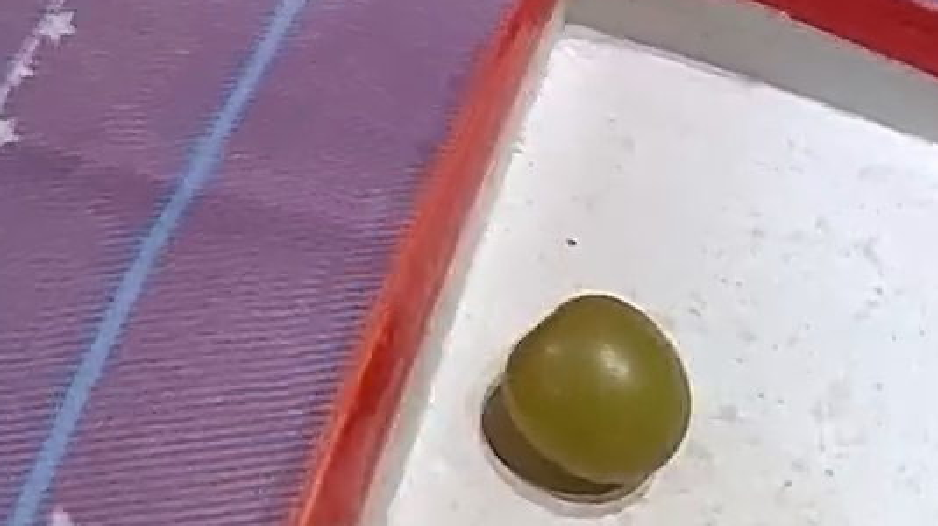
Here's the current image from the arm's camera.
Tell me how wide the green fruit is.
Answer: 2.7 cm.
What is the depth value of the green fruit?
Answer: 14.7 cm.
